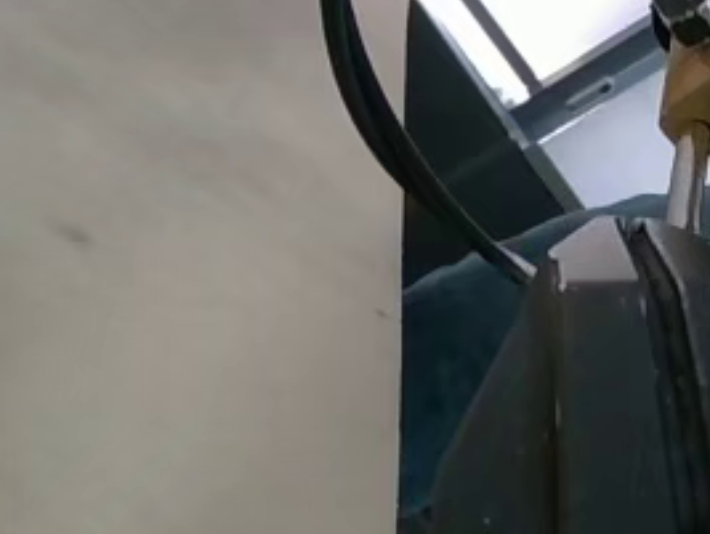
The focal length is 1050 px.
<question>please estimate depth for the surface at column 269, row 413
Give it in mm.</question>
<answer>268 mm.</answer>
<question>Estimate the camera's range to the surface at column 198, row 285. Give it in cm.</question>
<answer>Somewhere near 27.1 cm.</answer>
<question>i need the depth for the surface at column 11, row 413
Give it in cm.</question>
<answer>It's roughly 21.0 cm from the lens.</answer>
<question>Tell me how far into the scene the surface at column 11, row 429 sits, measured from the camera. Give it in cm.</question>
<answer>20.9 cm from the camera.</answer>
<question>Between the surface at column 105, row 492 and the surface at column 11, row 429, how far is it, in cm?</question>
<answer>About 2.2 cm, straight-line.</answer>
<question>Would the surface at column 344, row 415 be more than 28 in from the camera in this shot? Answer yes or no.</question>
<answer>no</answer>
